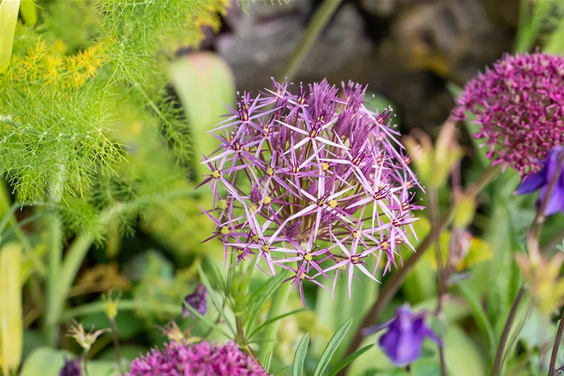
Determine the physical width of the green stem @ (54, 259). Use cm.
Approximately 0.8cm
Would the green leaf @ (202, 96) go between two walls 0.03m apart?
No
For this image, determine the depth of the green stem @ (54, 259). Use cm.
Approximately 51.6cm
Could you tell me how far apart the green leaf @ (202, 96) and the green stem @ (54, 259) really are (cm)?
Approximately 18.2cm
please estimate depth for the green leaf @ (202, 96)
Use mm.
Approximately 621mm
